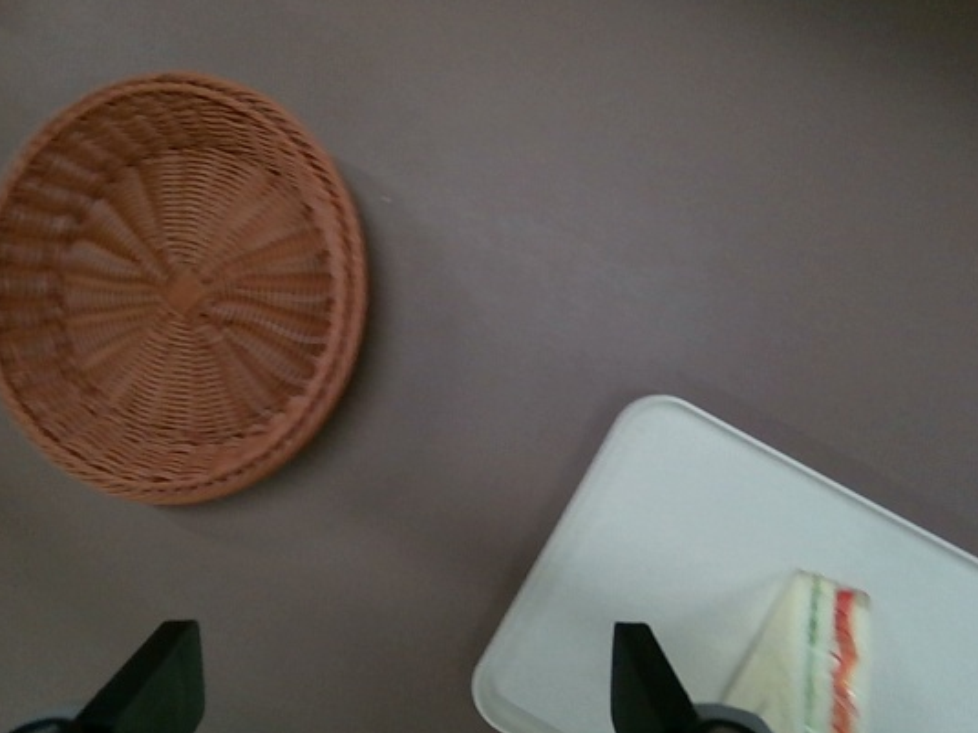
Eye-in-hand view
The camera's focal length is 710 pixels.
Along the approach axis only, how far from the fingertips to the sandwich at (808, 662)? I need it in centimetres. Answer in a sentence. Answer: The forward offset of the sandwich at (808, 662) from the gripper's fingertips along the gripper's pointing direction is 27.0 cm.
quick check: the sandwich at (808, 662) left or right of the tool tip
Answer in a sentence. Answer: The sandwich at (808, 662) lies to the gripper's right.
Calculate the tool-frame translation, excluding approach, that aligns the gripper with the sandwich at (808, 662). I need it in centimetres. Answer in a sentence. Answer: Aligning the claw with the sandwich at (808, 662) in the end effector's frame takes 23.7 cm right and 16.3 cm down.
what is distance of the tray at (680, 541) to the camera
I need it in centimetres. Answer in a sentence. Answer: The distance from the camera to the tray at (680, 541) is 48.7 cm.
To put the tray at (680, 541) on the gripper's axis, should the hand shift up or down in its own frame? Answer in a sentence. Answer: In the gripper frame, pointing straight at the tray at (680, 541) requires the gripper to move down.
